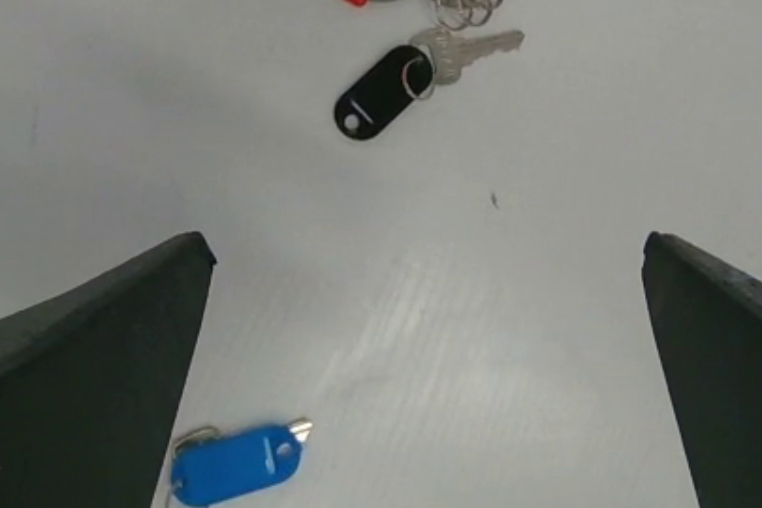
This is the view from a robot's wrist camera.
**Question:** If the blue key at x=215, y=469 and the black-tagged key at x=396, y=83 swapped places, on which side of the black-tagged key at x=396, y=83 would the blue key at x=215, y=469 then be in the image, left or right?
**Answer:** Right

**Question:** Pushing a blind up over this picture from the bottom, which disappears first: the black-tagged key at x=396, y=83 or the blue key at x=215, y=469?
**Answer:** The blue key

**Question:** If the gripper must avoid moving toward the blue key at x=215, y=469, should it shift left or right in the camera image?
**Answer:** Right

